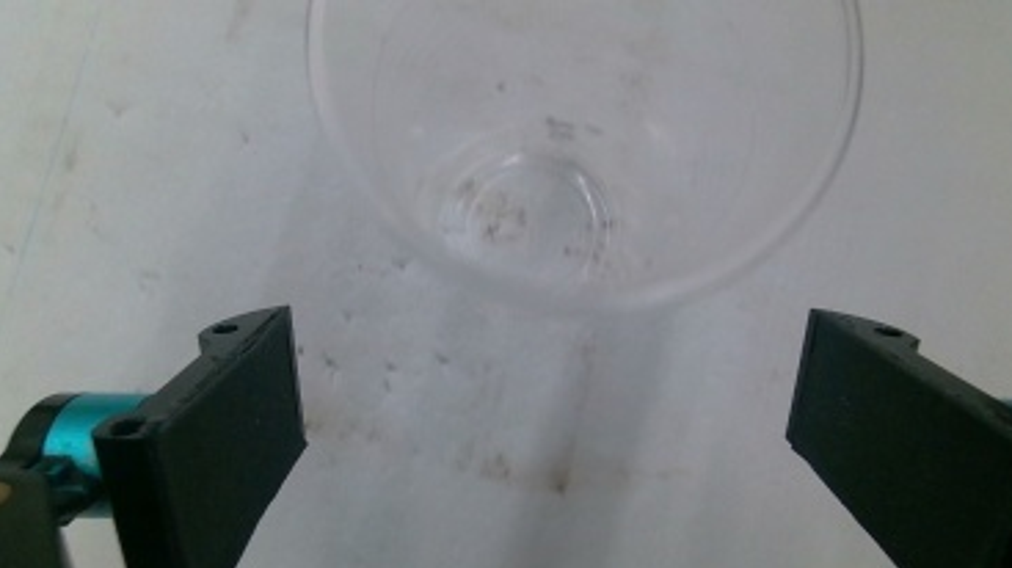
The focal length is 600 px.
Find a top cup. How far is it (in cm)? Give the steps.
Position in the image: (594, 144)
Edges: (346, 155), (842, 155)
Apparent size = 842 - 346 = 496 px
Actual size: about 14.3 cm
Distance = focal length * actual size / apparent size = 600 * 14.3 / 496 = 17.3 cm
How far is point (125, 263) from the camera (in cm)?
16.4
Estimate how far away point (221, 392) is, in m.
0.078
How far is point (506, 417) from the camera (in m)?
0.163
